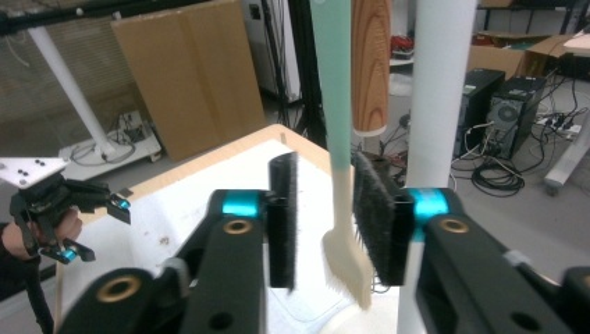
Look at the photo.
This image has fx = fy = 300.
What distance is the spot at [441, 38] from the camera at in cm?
10.6 centimeters
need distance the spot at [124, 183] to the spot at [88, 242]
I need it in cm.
149.6 centimeters
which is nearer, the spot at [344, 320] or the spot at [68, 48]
The spot at [344, 320]
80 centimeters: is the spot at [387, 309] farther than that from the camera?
No
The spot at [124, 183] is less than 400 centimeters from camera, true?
Yes
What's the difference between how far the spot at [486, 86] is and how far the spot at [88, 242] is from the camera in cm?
91.6 centimeters
